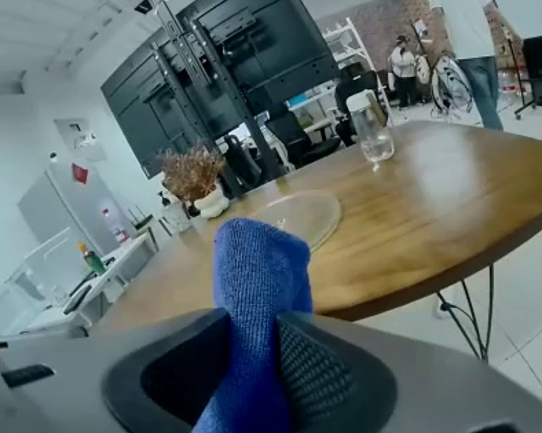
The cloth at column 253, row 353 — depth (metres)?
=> about 0.095 m
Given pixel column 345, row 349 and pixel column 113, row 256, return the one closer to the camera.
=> pixel column 345, row 349
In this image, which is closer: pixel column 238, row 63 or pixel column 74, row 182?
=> pixel column 238, row 63
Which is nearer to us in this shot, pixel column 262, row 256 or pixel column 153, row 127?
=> pixel column 262, row 256
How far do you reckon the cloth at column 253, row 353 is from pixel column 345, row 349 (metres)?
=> about 0.051 m
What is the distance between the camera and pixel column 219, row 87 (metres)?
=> about 0.834 m
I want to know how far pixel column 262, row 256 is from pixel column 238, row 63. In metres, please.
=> about 1.006 m
